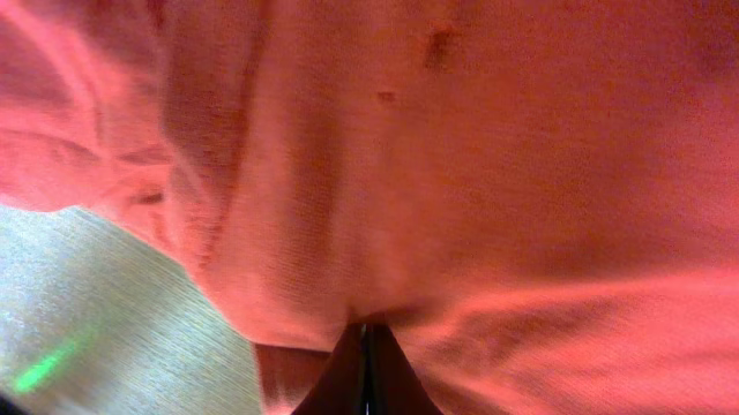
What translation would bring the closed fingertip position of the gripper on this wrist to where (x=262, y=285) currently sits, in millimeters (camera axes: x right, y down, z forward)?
(-28, -13, 8)

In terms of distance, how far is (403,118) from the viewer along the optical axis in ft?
0.28

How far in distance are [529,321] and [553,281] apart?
1.3 cm

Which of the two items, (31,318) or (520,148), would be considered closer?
(520,148)

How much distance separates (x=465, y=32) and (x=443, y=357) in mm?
85

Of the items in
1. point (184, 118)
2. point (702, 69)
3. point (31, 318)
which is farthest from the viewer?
point (31, 318)

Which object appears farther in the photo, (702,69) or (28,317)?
(28,317)

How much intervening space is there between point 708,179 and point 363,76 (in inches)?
2.90

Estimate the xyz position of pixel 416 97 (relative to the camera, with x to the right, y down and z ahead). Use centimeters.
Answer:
(1.1, -2.4, 8.2)

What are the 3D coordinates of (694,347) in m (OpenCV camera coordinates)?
(0.078, 0.034, 0.088)

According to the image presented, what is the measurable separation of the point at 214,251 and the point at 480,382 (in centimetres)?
8.4

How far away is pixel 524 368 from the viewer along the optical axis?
101 millimetres

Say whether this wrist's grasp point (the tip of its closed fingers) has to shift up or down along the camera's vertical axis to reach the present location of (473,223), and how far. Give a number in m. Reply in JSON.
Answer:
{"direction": "up", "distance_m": 0.031}

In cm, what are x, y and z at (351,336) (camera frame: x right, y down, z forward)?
(-0.3, 2.9, 8.4)

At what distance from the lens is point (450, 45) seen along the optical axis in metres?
0.08

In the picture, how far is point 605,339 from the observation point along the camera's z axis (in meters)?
0.09

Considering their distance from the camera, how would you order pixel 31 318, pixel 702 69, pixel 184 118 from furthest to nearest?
pixel 31 318
pixel 184 118
pixel 702 69

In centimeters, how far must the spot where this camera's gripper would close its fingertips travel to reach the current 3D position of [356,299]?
1.3

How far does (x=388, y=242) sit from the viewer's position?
0.10m

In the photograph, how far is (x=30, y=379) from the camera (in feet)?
0.84

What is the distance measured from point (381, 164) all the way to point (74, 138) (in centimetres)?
8.5

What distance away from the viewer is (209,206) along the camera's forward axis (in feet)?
0.33

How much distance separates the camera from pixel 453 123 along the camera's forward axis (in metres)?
0.08

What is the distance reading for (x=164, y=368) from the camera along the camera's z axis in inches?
7.45

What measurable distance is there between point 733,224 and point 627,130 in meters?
0.03

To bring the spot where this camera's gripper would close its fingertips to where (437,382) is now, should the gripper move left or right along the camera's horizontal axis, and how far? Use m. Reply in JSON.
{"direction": "right", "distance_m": 0.021}

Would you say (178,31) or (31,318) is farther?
(31,318)
